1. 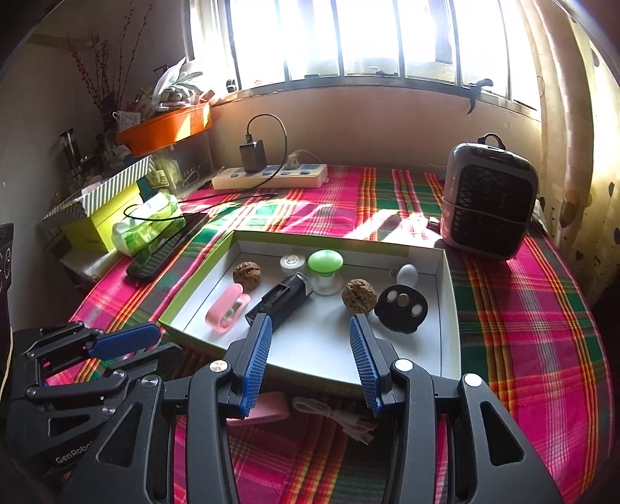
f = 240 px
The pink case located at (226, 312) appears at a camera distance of 20.6 cm.
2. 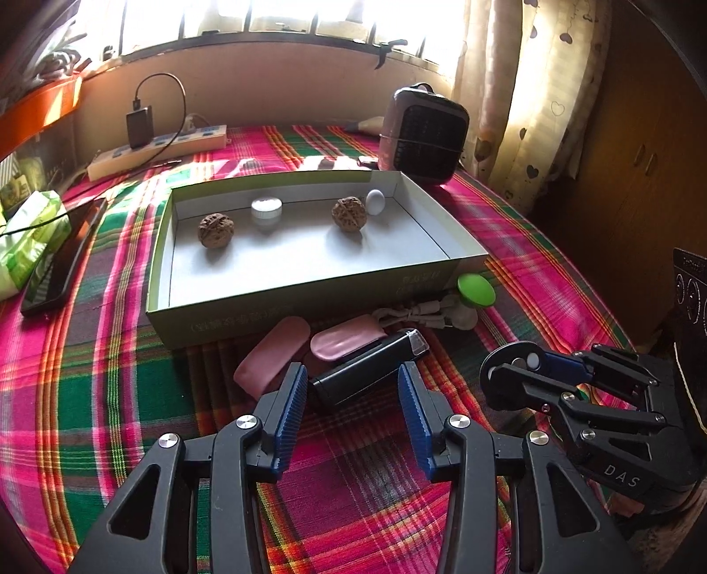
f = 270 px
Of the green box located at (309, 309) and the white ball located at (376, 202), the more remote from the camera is the white ball.
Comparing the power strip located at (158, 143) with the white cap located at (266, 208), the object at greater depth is the power strip.
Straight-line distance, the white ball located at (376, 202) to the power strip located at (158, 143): 36.2 cm.
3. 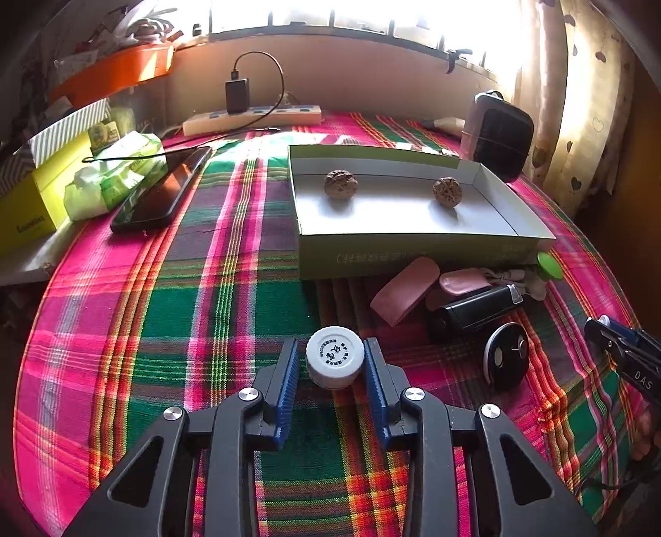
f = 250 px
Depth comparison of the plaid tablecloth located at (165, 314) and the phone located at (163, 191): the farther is the phone.
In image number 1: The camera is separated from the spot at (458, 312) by 19.4 cm.
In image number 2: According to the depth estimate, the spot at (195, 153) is 32.2 cm from the camera.
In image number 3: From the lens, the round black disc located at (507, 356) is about 11.3 cm away.
